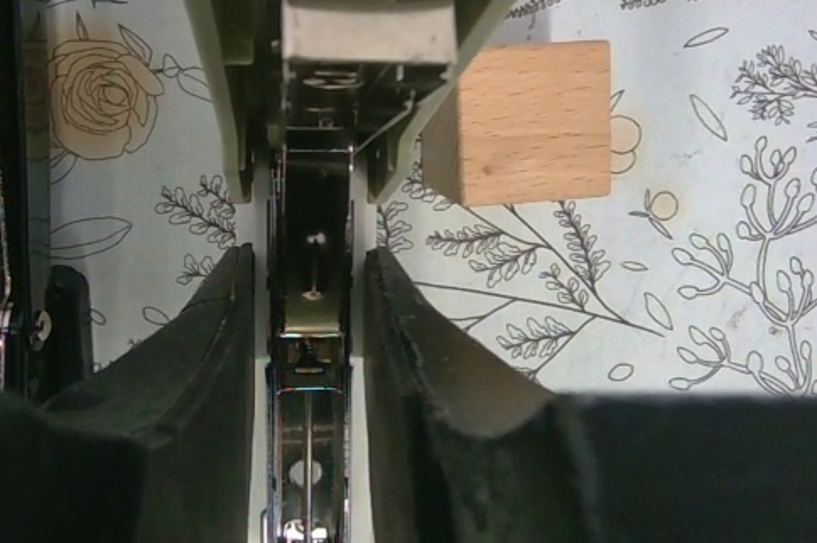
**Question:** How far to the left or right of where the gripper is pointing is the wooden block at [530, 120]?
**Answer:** right by 4.1cm

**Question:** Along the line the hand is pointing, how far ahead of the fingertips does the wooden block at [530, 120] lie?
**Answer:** about 1.2cm

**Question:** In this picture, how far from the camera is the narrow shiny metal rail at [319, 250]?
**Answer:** about 12.5cm

